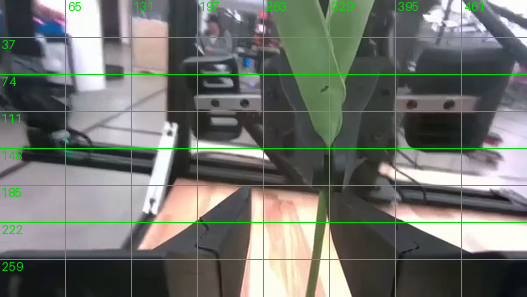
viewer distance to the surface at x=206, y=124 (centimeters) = 19.6
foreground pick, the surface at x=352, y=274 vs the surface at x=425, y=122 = surface at x=352, y=274
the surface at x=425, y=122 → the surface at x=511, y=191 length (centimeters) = 64.1
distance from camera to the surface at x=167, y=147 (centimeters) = 44.1
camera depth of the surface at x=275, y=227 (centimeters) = 40.7
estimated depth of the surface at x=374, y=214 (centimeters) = 7.8
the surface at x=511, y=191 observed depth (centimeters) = 60.6
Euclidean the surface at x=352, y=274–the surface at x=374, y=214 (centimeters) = 2.1
